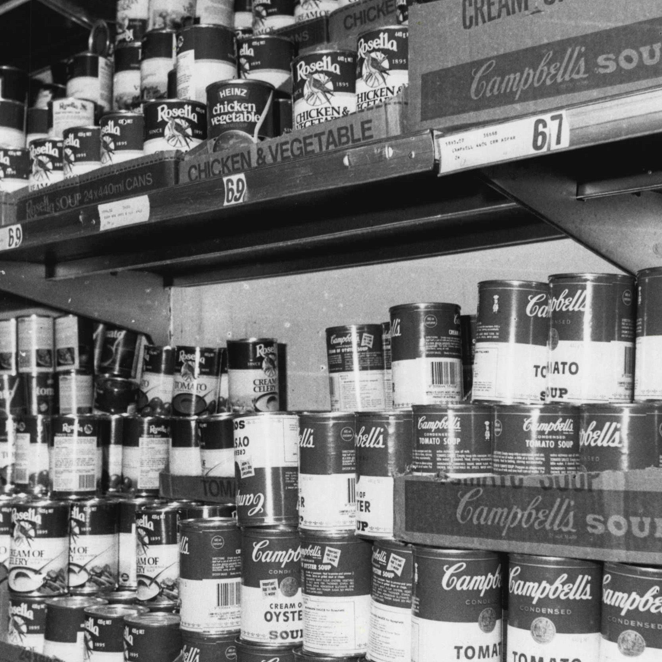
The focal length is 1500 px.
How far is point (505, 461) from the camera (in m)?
1.079
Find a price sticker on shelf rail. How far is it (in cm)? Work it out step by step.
Pixel: (503, 142)
Edges: (438, 157), (568, 127)
Apparent size = √((568 - 438)² + (157 - 127)²) = 133 px
Actual size ≈ 9.6 cm
Depth = focal length · actual size / apparent size = 1500 · 9.6 / 133 = 108.3 cm
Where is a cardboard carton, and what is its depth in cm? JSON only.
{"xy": [625, 513], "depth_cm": 100.0}
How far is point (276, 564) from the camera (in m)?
1.252
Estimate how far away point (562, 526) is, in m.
1.029
